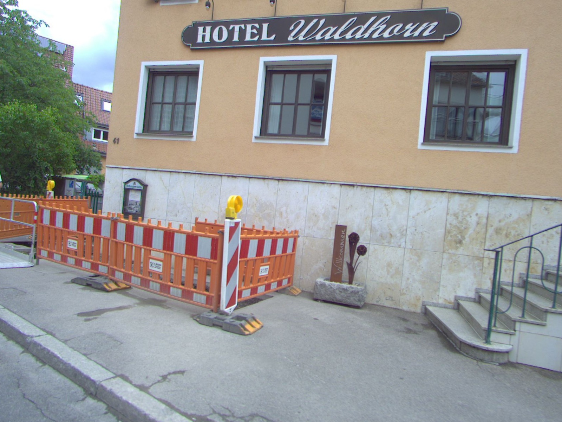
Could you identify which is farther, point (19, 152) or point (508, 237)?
point (19, 152)

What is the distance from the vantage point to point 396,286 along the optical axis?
5.94 metres

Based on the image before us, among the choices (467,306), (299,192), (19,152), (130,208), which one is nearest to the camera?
(467,306)

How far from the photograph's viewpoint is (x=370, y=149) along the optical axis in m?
6.18

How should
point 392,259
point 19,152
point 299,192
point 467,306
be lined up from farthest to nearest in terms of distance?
point 19,152, point 299,192, point 392,259, point 467,306

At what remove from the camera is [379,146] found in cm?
612

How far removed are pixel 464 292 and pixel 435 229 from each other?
43.8 inches

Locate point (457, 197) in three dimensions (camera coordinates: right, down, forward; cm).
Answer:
(297, -23, 572)

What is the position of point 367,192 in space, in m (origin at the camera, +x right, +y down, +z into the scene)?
(1.55, -0.32, 6.18)

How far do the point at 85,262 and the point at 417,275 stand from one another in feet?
21.6

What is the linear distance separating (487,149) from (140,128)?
22.5 ft

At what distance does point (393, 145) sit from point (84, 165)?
2492 centimetres

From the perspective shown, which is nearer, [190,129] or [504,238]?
[504,238]

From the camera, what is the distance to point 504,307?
4.72 metres

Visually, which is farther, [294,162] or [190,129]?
[190,129]

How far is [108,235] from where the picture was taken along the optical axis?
17.8 ft

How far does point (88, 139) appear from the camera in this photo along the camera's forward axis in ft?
97.7

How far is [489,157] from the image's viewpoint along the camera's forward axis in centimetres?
559

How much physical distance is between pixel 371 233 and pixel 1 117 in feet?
40.3

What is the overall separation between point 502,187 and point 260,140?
4.32 metres

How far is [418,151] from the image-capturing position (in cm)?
592

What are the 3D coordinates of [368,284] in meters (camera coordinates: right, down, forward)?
(1.57, 1.26, 6.08)

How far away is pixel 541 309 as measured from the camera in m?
4.05
